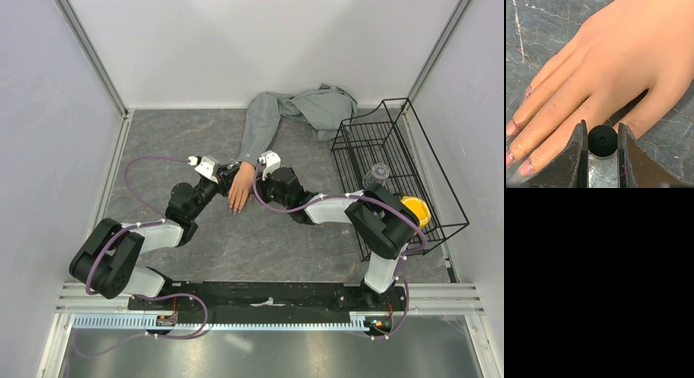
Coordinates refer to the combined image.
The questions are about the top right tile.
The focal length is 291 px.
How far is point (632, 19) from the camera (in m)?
0.183
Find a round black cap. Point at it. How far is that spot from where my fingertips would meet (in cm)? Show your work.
Where the fingertips would meet: at (605, 132), depth: about 14.9 cm
Round black cap: at (602, 140), depth: about 13.2 cm
Forward = object depth - fingertip depth = 13.2 - 14.9 = -1.7 cm
Right of the fingertips: about -0.1 cm
Down from the fingertips: about 0.2 cm
Distance = sqrt(forward^2 + right^2 + down^2) = sqrt((-1.7)^2 + (-0.1)^2 + 0.2^2) = 1.7 cm
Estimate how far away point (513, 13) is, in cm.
25.0
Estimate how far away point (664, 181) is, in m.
0.080
